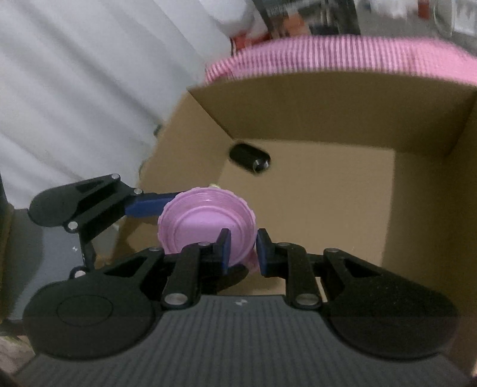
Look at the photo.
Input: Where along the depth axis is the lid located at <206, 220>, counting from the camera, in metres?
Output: 0.153 metres
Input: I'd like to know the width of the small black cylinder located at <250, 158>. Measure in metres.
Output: 0.035 metres
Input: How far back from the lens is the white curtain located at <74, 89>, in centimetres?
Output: 77.3 centimetres
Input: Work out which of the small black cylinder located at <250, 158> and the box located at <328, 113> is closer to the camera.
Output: The box
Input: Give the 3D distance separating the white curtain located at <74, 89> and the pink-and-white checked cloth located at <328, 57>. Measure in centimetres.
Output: 107.7 centimetres
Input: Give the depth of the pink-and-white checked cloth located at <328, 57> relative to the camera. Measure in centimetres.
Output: 31.4 centimetres
